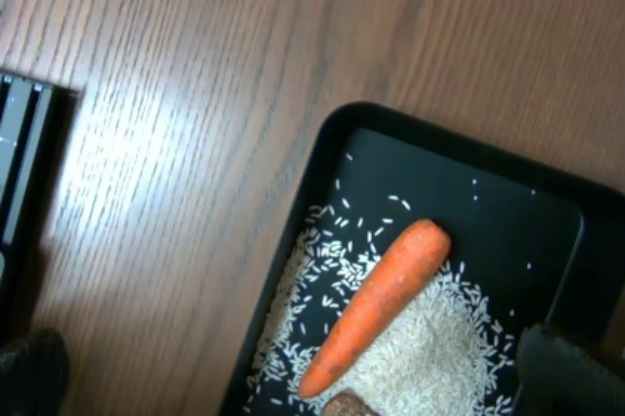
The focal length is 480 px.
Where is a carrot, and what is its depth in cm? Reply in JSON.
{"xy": [403, 271], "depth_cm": 27.7}
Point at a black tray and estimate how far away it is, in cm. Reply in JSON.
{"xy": [545, 230], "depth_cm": 29.8}
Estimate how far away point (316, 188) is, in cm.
30.0
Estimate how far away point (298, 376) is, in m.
0.31
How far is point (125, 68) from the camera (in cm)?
30.5
